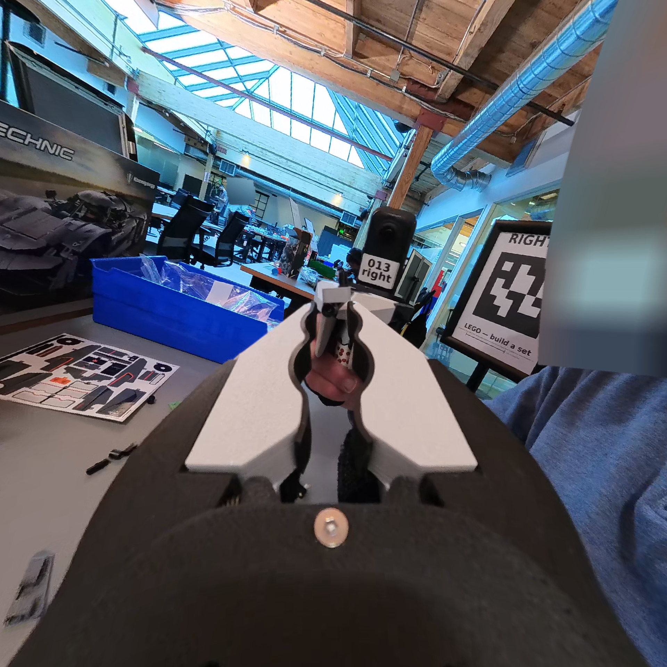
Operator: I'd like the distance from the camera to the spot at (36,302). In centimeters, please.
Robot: 42.8 cm
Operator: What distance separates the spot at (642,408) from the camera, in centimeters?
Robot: 25.0 cm
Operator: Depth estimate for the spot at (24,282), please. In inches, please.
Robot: 15.7 in
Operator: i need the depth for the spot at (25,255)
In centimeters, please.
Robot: 38.6 cm
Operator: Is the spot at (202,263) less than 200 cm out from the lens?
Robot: no
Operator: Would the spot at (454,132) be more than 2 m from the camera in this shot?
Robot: yes
